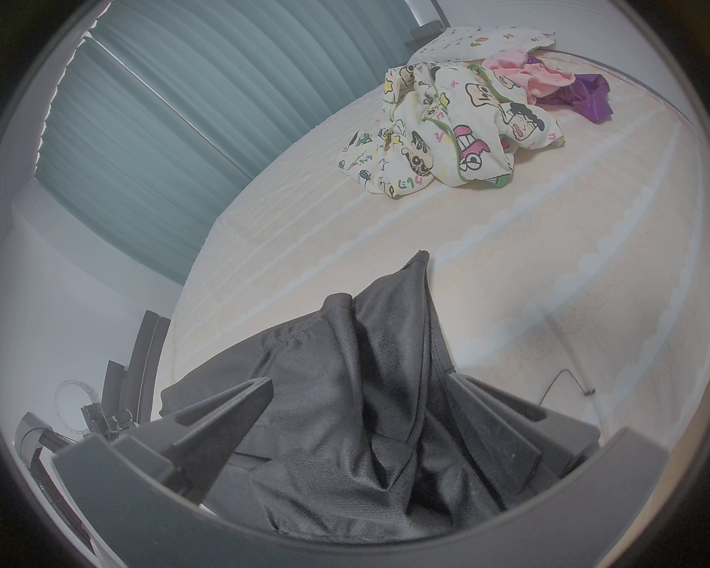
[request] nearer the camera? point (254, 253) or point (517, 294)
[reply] When point (254, 253) and point (517, 294) are compared by distance to the camera, the closer is point (517, 294).
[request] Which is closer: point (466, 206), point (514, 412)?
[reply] Of point (466, 206) and point (514, 412), the lower depth value goes to point (514, 412).
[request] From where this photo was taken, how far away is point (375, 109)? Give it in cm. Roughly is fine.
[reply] Seen from the camera, point (375, 109) lies at a depth of 47 cm.
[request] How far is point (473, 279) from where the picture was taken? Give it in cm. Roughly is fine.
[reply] From the lens, point (473, 279) is about 13 cm away.
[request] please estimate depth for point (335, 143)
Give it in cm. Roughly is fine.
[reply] Relative to the camera, point (335, 143) sits at a depth of 46 cm.
